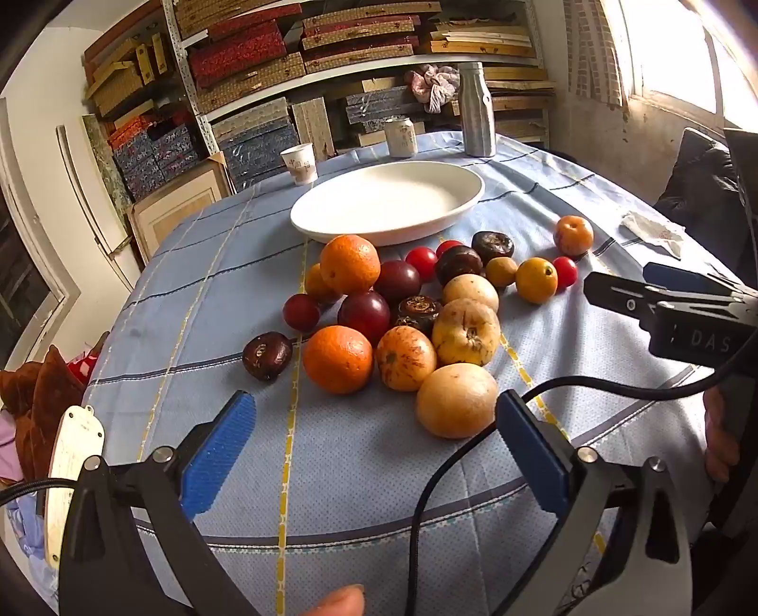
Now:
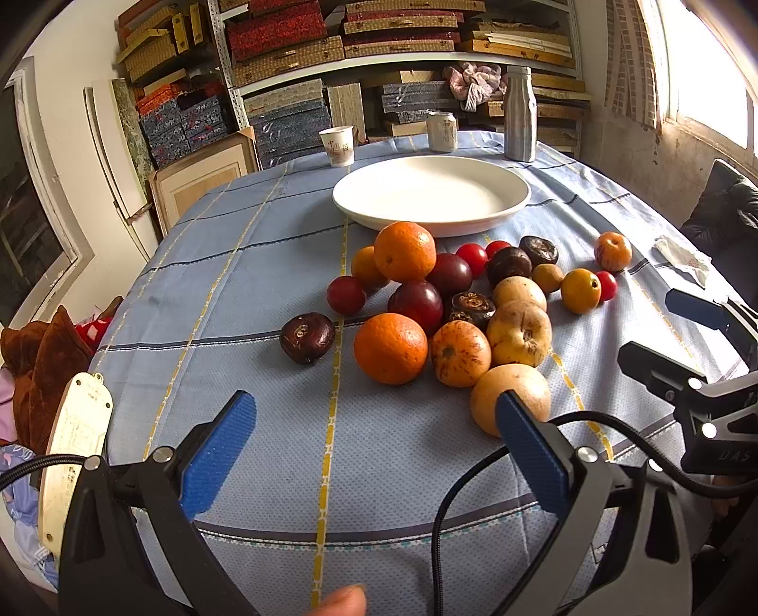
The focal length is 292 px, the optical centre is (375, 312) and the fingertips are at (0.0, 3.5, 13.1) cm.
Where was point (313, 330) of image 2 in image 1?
[271, 348]
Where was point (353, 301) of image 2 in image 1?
[307, 317]
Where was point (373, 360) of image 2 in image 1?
[319, 372]
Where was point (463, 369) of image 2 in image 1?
[405, 374]
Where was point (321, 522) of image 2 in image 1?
[282, 527]
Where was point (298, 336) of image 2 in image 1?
[257, 356]
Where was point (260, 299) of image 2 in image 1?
[228, 323]
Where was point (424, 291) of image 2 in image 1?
[369, 300]
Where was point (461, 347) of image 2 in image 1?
[401, 352]
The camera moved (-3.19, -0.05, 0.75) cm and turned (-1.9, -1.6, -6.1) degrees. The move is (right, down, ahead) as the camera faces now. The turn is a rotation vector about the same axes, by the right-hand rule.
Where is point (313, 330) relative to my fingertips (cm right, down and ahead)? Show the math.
In image 1: (271, 348)
Lens distortion: too large to triangulate
Depth by eye: about 20.9 cm
Right of the camera = (x - centre x) * depth / focal length = (313 - 375) * 20.9 / 292 = -4.4 cm
Down from the camera = (y - centre y) * depth / focal length = (330 - 312) * 20.9 / 292 = 1.3 cm
From the fingertips = (right, down, depth) - fingertips = (-4.4, 1.3, 20.9) - (0.0, 3.5, 13.1) = (-4.4, -2.2, 7.8) cm
If I closed now, would that point be between the fingertips? no
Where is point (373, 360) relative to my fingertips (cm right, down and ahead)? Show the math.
In image 1: (319, 372)
Lens distortion: small
Corrected for the turn = (319, 372) rotated by (1.9, 1.6, 6.1) degrees = (322, 356)
Parallax in x = 322 - 373 = -51 px
Pixels from centre = 322 - 375 = -53 px
Depth = (focal length * move right - pixels from centre * move ahead) / parallax = (292 * (-3.19) - (-53) * 0.75) / (-51) = (-931.48 - (-39.75)) / (-51) = -891.73 / (-51) = 17.5 cm
Right of the camera = (x - centre x) * depth / focal length = (373 - 375) * 17.5 / 292 = -0.1 cm
Down from the camera = (y - centre y) * depth / focal length = (360 - 312) * 17.5 / 292 = 2.9 cm
From the fingertips = (right, down, depth) - fingertips = (-0.1, 2.9, 17.5) - (0.0, 3.5, 13.1) = (-0.1, -0.6, 4.4) cm
If I closed now, would that point be between the fingertips? no
